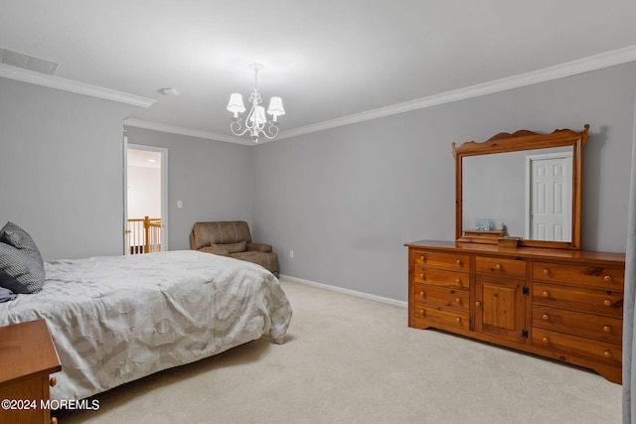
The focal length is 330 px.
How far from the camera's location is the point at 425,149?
3814mm

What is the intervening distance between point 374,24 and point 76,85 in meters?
3.01

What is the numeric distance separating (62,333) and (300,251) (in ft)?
11.8

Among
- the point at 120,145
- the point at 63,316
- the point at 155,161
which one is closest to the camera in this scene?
the point at 63,316

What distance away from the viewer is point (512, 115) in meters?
3.21

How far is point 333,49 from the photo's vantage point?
257cm

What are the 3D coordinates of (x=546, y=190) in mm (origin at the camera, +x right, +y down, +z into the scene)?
(2050, -197, 3010)

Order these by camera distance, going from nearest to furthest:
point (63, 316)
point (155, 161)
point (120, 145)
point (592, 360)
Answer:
point (63, 316) < point (592, 360) < point (120, 145) < point (155, 161)

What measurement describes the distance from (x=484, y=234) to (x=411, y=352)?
139 centimetres

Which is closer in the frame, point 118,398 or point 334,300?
point 118,398

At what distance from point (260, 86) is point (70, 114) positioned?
195 centimetres

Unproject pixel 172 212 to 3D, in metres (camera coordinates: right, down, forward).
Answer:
(-2.23, 0.02, 5.12)

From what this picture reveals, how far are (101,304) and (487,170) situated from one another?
3422mm

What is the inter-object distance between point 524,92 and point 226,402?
357 centimetres

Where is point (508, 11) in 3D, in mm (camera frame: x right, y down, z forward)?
(1186, -1251, 2086)

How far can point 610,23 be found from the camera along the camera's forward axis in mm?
2213

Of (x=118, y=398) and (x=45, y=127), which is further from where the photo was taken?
(x=45, y=127)

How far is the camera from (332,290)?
4.81 metres

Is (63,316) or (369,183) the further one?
(369,183)

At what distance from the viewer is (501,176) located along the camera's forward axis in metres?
3.26

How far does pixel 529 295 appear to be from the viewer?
2.68 m

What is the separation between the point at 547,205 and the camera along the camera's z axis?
2992mm

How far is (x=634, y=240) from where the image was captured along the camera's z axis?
0.75 meters
